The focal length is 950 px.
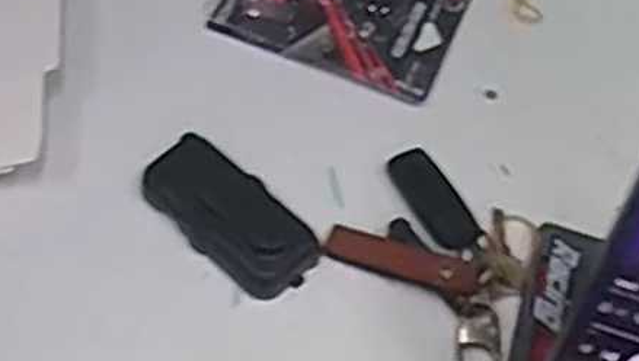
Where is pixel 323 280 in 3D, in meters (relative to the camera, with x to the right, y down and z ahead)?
(0.002, 0.055, 0.528)

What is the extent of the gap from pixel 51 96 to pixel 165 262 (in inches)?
4.94

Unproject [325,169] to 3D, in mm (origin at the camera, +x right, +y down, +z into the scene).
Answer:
(3, -7, 574)

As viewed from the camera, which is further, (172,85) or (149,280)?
(172,85)

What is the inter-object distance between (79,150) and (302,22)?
17.1 centimetres

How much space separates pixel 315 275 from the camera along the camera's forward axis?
1.732 ft

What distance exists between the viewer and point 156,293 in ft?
1.681

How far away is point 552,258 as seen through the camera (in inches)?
21.60

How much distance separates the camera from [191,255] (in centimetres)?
52.6

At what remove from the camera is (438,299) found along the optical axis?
524 mm

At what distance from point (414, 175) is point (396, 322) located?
0.097 m

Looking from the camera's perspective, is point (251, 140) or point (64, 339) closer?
point (64, 339)

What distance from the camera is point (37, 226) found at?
0.525m

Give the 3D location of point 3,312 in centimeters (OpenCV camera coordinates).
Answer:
(-16.9, 7.0, 50.2)

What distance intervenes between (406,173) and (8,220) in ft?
0.760

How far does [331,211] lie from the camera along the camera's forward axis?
552 mm

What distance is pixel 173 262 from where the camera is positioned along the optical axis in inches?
20.58

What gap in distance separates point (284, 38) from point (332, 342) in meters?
0.215

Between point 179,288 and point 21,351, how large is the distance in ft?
0.292

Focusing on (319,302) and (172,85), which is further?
(172,85)

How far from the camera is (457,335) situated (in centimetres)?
51.7
